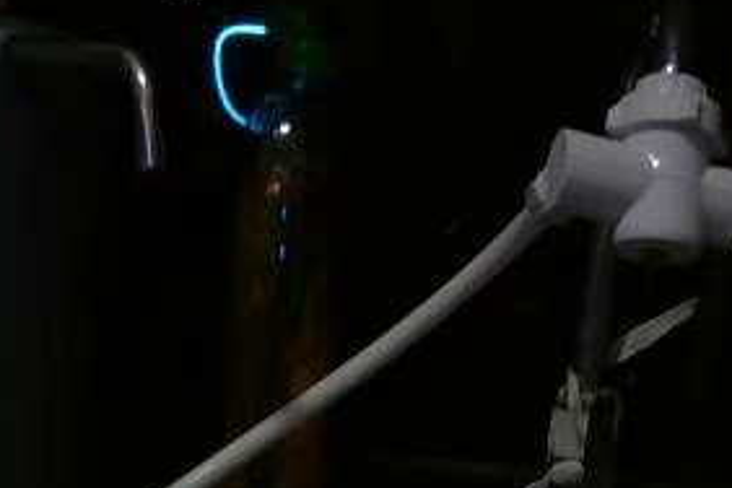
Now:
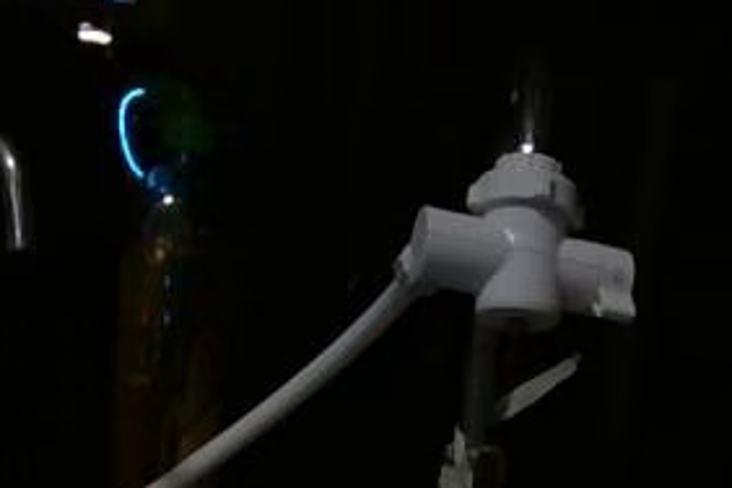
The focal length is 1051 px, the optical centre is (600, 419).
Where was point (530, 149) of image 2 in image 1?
[674, 68]
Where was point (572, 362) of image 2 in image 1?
[689, 305]
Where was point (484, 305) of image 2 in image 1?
[623, 235]
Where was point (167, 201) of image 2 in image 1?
[284, 129]
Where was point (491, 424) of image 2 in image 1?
[606, 367]
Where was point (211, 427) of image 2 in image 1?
[325, 363]
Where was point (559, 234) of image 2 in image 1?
[704, 162]
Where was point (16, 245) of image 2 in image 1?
[147, 164]
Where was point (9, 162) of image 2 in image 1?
[140, 79]
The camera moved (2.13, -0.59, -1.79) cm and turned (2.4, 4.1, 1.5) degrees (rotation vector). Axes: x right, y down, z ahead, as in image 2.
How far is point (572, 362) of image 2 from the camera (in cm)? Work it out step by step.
In image 1: (689, 305)
Lens distortion: small
With the camera's turn undone = (689, 305) rotated by (-2.4, -4.1, -1.5) degrees = (611, 348)
Parallax in x = 611 - 572 = 39 px
Pixels from centre = 611 - 600 = 11 px
Depth = (focal length * move right - pixels from centre * move ahead) / parallax = (1051 * 2.13 - 11 * (-1.79)) / 39 = (2238.63 - (-19.69)) / 39 = 2258.32 / 39 = 57.9 cm
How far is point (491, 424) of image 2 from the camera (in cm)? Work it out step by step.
In image 1: (606, 367)
Lens distortion: small
With the camera's turn undone = (606, 367) rotated by (-2.4, -4.1, -1.5) degrees = (530, 412)
Parallax in x = 530 - 491 = 39 px
Pixels from centre = 530 - 600 = -70 px
Depth = (focal length * move right - pixels from centre * move ahead) / parallax = (1051 * 2.13 - (-70) * (-1.79)) / 39 = (2238.63 - 125.3) / 39 = 2113.33 / 39 = 54.2 cm
